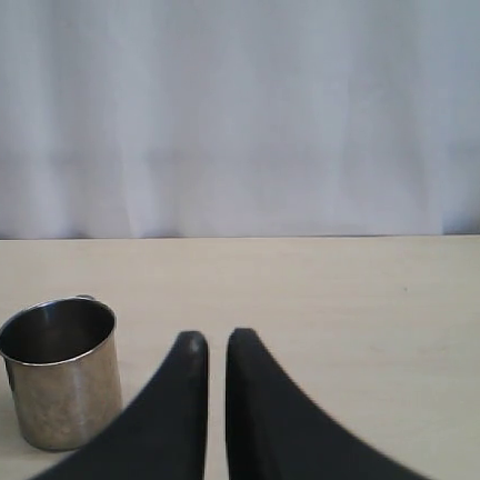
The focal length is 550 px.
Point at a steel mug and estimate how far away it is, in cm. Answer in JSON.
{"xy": [57, 345], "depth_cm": 44.9}
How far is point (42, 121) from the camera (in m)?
0.686
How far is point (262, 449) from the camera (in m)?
0.070
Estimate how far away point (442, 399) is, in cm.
44.6
